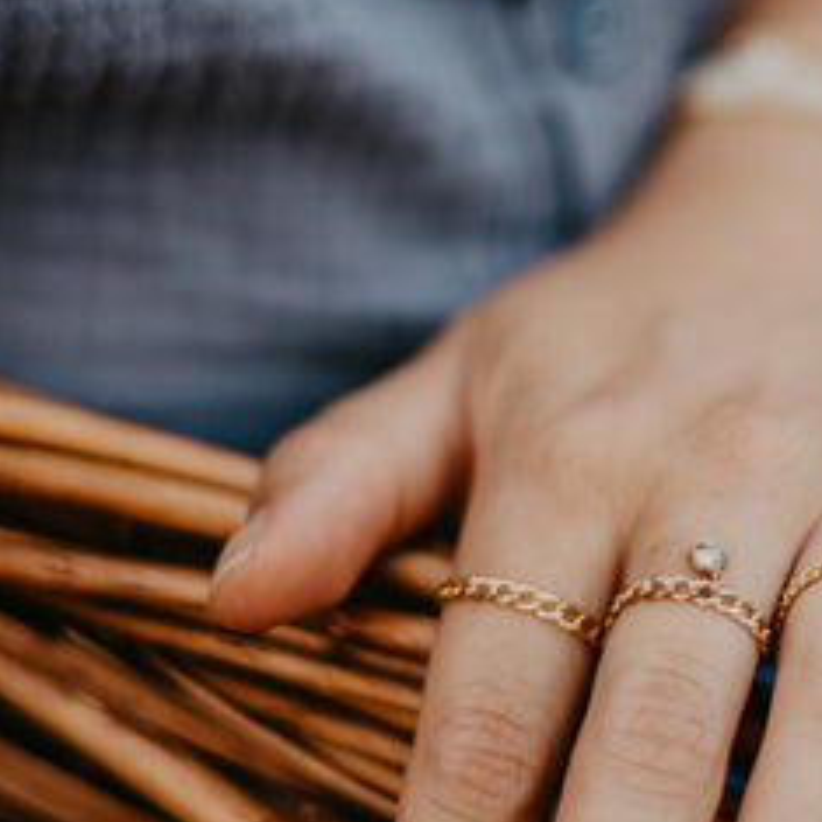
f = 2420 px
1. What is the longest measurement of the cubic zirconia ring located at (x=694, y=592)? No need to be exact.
2 centimetres
